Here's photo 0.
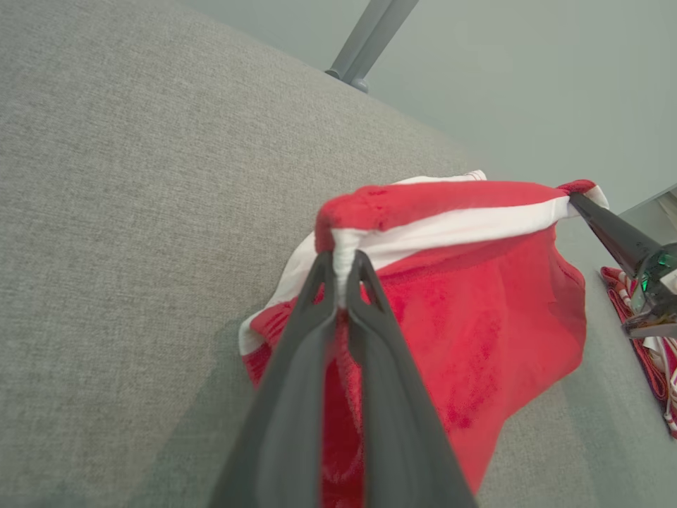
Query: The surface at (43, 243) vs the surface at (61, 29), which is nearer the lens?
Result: The surface at (43, 243)
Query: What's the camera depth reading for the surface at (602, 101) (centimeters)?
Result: 77.0 cm
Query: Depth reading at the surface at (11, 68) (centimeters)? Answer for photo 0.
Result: 14.7 cm
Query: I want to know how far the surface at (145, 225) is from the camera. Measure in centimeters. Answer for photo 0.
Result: 14.9 cm
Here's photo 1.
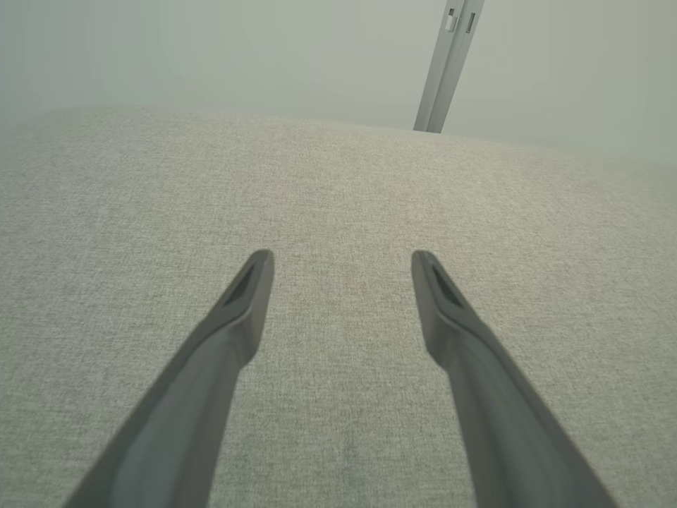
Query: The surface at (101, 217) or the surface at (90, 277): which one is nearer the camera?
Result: The surface at (90, 277)
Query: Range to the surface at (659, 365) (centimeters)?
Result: 20.7 cm
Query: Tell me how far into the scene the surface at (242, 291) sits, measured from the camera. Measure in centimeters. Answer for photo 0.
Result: 16.0 cm
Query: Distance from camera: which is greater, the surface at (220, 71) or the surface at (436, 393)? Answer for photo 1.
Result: The surface at (220, 71)
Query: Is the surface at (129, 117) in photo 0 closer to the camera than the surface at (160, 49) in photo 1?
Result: Yes
